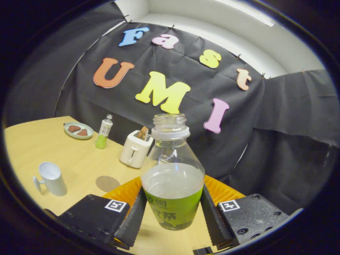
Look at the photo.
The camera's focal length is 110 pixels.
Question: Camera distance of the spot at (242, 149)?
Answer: Looking through the camera, the spot at (242, 149) is about 88.9 centimetres away.

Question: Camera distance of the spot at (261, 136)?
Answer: Looking through the camera, the spot at (261, 136) is about 76.7 centimetres away.

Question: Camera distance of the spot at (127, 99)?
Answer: Looking through the camera, the spot at (127, 99) is about 76.3 centimetres away.

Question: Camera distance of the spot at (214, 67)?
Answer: Looking through the camera, the spot at (214, 67) is about 80.4 centimetres away.

